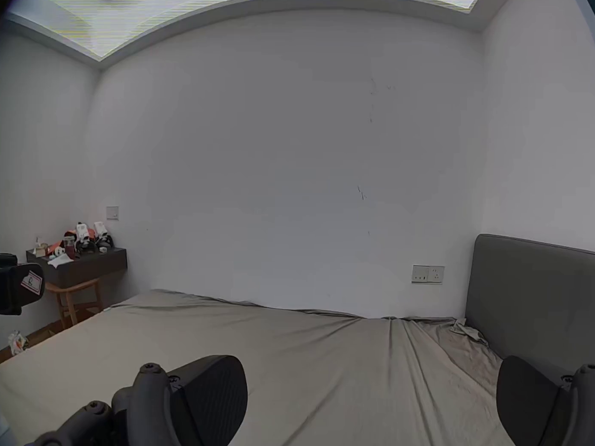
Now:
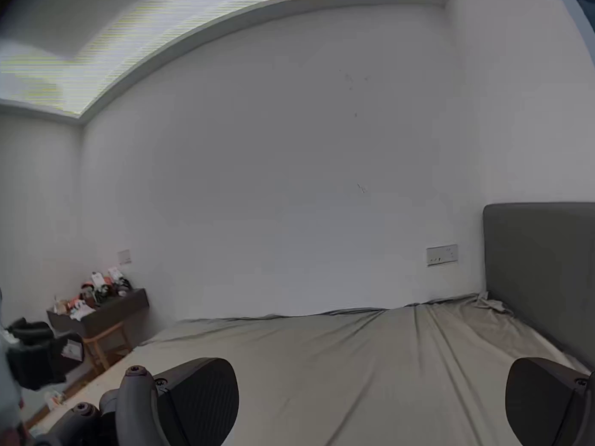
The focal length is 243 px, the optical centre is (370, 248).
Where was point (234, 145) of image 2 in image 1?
[245, 125]
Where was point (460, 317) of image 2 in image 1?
[435, 339]
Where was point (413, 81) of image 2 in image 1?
[433, 100]
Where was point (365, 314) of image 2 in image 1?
[340, 319]
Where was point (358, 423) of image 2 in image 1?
[319, 427]
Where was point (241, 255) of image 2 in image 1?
[228, 236]
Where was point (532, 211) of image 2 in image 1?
[524, 248]
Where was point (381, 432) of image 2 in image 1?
[340, 439]
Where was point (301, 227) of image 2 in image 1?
[294, 220]
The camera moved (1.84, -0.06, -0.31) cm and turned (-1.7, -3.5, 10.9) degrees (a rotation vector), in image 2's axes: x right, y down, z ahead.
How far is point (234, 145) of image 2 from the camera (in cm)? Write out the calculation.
Same point in image 1: (245, 125)
Lens distortion: too large to triangulate
Depth ≈ 113.2 cm
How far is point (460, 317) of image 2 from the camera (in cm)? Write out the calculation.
Same point in image 1: (435, 339)
Lens distortion: too large to triangulate
Depth ≈ 106.3 cm
